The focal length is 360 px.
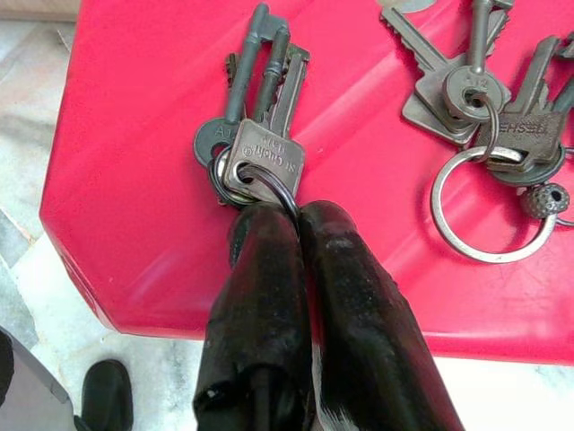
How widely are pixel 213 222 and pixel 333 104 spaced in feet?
0.18

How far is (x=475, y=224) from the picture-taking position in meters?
0.11

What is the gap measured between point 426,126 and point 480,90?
0.063 ft

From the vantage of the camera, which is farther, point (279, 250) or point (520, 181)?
point (520, 181)

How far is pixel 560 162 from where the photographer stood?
4.04 inches

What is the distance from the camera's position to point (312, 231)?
0.08m

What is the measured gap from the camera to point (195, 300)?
104mm

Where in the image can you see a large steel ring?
(438, 203)

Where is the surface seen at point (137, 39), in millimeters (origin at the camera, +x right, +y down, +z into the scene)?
(-51, -59, 125)

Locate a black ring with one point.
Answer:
(283, 193)

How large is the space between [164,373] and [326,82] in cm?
51.7

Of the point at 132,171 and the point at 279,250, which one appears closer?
the point at 279,250

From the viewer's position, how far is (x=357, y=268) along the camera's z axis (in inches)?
2.51

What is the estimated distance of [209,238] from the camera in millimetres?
108

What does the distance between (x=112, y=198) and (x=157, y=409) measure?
0.50 metres

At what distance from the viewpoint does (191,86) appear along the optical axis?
0.399 feet

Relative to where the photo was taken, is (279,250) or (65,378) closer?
(279,250)

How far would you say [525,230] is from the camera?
4.28 inches

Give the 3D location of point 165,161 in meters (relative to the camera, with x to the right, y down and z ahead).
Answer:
(-0.038, -0.015, 0.115)
